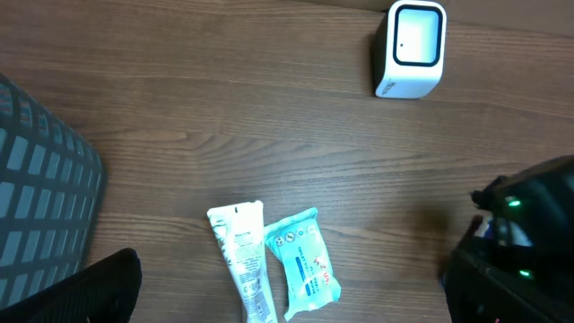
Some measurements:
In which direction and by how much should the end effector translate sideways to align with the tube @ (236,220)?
About 2.7 inches left, I think.
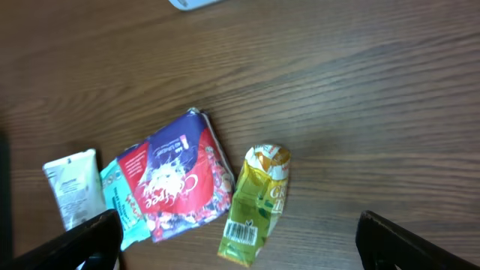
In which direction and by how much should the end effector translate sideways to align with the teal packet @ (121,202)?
About 6.4 inches left, I think.
